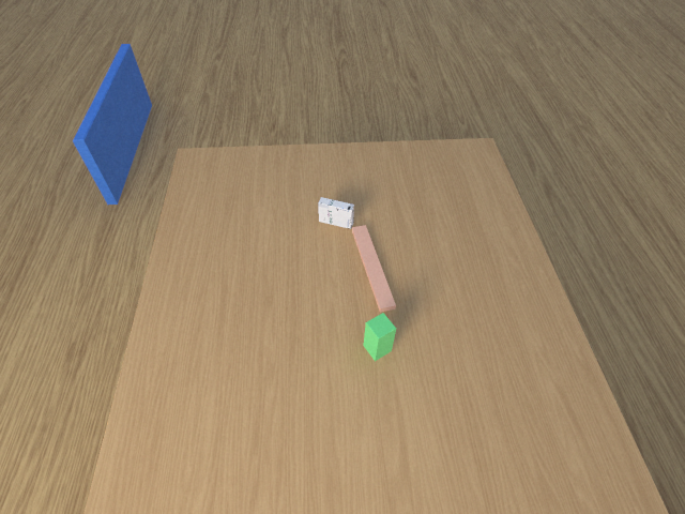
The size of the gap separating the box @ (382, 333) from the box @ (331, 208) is 28.9cm.
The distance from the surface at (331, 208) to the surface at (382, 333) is 35.7cm.
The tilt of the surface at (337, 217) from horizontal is 90°.
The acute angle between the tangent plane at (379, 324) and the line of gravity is 90°.
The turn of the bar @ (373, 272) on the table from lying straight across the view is 76°.
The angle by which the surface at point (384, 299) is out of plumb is 89°.
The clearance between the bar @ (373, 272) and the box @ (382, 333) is 5.5cm.
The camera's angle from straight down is 39°.
